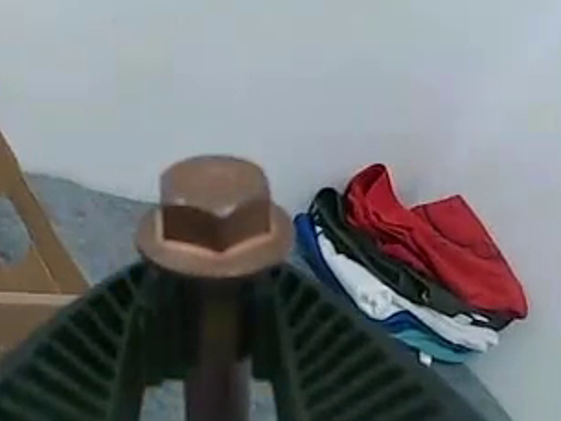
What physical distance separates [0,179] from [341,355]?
0.396 metres

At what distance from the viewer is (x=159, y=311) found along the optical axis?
0.114m

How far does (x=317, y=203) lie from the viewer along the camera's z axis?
0.773 meters

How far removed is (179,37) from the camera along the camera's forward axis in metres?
0.587

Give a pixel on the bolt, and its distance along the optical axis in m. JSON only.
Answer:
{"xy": [216, 210], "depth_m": 0.113}

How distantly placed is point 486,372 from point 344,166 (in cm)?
23.0

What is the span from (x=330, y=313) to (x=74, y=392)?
0.115 ft

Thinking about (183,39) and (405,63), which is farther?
(405,63)

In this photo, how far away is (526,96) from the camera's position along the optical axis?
31.14 inches

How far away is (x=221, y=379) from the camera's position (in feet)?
0.420

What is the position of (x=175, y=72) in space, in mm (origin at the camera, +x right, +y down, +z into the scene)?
(-78, -102, 606)

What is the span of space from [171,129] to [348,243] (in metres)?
0.194

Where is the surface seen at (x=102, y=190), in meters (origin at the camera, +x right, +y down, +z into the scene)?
(-0.140, -0.016, 0.647)

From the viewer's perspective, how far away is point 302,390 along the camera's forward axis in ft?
0.330

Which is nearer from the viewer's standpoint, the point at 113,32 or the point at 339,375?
the point at 339,375

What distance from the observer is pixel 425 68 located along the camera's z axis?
74.4cm

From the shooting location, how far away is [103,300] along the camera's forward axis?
0.367 ft

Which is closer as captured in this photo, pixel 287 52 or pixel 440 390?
pixel 440 390
